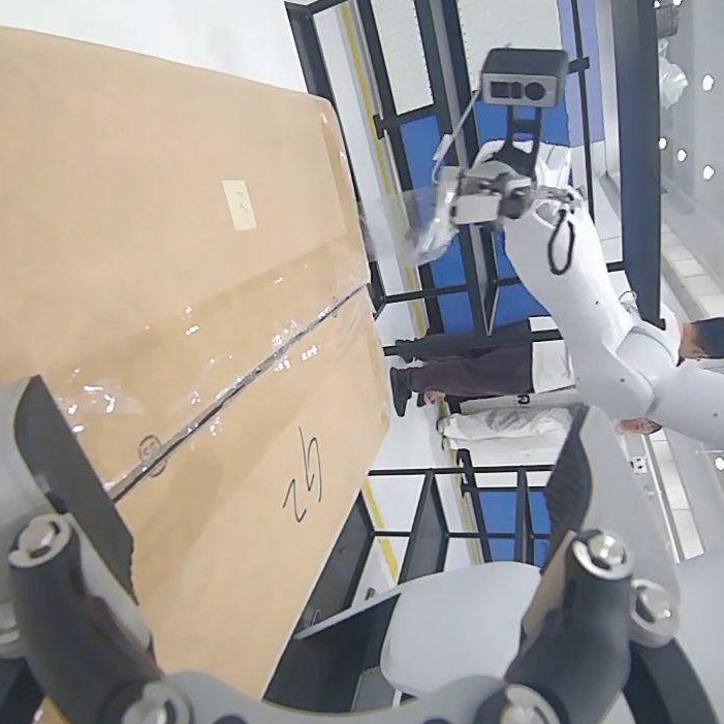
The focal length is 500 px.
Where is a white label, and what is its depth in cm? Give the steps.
Position in the image: (234, 189)
Edges: (233, 181), (246, 230)
Size in pixels = √((246 − 233)² + (230 − 181)²) = 51 px
Actual size ≈ 2.0 cm
Depth = focal length × actual size ÷ size in pixels = 500 × 2.0 ÷ 51 = 19.6 cm
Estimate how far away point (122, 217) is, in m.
0.142
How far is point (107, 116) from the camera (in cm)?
13.9
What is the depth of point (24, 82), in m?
0.114
